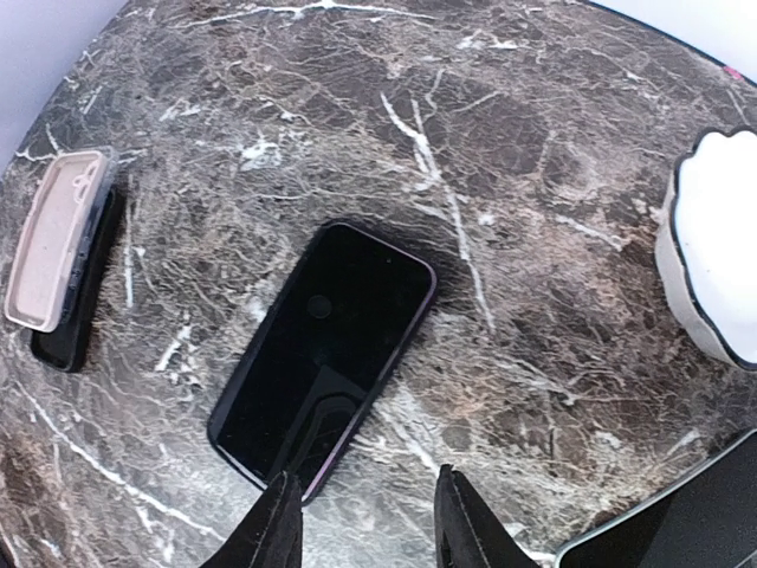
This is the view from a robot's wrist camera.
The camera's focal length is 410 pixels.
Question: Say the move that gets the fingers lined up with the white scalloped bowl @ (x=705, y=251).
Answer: The offset is 16.5 centimetres right and 3.7 centimetres up.

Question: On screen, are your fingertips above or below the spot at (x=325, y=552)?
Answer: The fingertips appear above the spot at (x=325, y=552) in the shot.

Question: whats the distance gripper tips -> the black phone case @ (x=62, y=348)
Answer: I estimate 29.2 centimetres.

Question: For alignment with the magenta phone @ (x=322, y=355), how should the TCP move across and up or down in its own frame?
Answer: To center the magenta phone @ (x=322, y=355) on the tool axis, the gripper moves 2.4 centimetres left and 3.4 centimetres down.

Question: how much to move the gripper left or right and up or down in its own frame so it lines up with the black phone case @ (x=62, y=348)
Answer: In the gripper's frame, pointing the fingers straight at the black phone case @ (x=62, y=348) calls for a shift of 24.3 centimetres left and 6.8 centimetres down.

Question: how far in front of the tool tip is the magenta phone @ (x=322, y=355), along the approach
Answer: Roughly 10.8 centimetres ahead of the tips.

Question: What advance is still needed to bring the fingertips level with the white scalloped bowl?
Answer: It's 8.2 centimetres.

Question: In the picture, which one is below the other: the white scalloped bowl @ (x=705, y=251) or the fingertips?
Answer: In the picture, the fingertips are below the white scalloped bowl @ (x=705, y=251).

